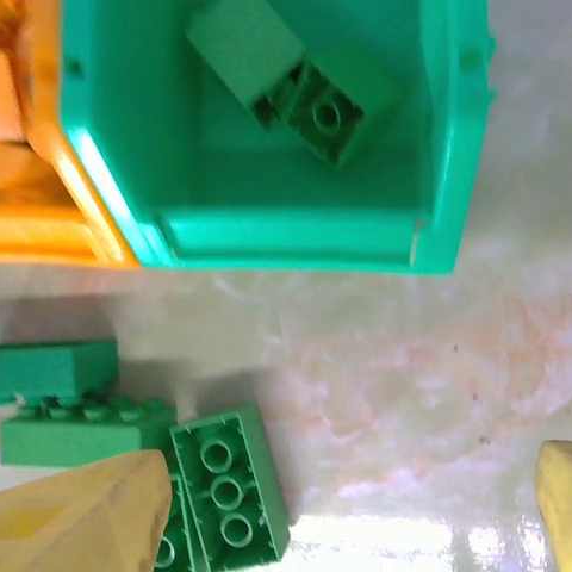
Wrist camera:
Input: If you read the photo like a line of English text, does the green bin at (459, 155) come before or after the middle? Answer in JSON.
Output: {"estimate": "after"}
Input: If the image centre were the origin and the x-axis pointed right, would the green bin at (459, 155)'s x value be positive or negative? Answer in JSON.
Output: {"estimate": "positive"}
